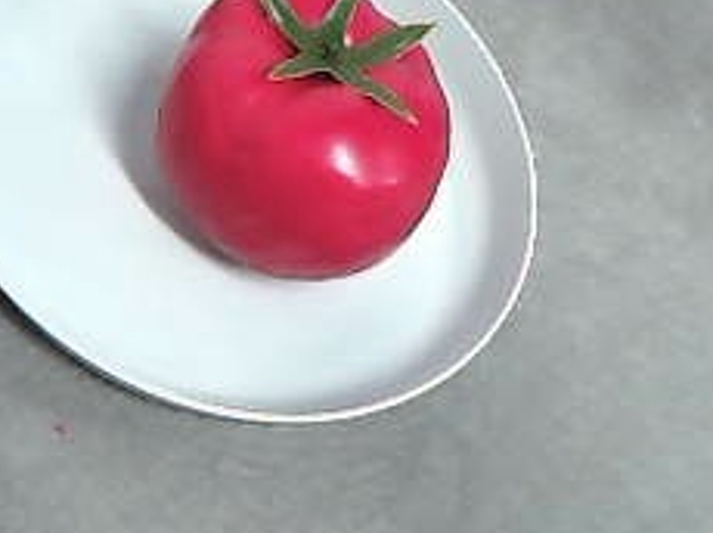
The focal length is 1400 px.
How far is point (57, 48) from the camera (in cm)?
41.7
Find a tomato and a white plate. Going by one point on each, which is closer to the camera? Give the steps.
Tomato: pixel (305, 131), depth ~ 36.8 cm
White plate: pixel (63, 20), depth ~ 42.2 cm
Depths: 36.8 < 42.2
Answer: tomato
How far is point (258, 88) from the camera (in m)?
0.371
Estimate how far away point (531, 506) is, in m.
0.407
